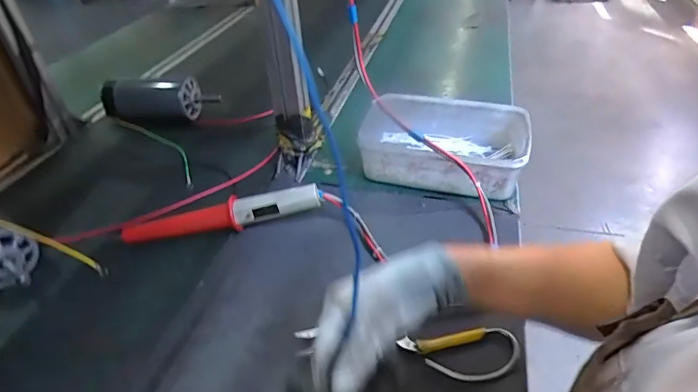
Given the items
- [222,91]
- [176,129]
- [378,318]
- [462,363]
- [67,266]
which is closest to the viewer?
[378,318]

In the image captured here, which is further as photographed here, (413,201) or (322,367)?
(413,201)

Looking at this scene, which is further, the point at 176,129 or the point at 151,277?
the point at 176,129

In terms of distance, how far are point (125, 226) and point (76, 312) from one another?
0.125 meters

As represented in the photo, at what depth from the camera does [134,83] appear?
32.56 inches

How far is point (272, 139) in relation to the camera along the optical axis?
2.491ft

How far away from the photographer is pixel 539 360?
1.590ft

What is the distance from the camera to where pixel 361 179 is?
64.1 cm

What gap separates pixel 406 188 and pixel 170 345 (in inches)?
13.64

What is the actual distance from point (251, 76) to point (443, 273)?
1097mm

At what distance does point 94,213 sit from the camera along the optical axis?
68.0cm

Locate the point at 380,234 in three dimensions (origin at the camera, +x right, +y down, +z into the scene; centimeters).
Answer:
(3.9, 4.8, 55.0)

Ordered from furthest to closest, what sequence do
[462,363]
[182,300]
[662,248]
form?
1. [182,300]
2. [462,363]
3. [662,248]

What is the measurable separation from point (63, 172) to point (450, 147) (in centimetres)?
64.6

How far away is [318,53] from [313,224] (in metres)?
0.794

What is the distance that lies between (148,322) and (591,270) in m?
0.430

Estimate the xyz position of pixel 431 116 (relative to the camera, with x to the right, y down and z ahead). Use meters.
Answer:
(0.126, -0.123, 0.685)

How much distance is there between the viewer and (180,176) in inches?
26.34

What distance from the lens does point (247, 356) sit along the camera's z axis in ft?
1.410

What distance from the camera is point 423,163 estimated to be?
580 mm

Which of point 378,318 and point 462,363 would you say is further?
point 462,363

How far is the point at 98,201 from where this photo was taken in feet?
2.274

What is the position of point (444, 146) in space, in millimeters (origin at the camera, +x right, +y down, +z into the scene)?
(149, -77, 694)
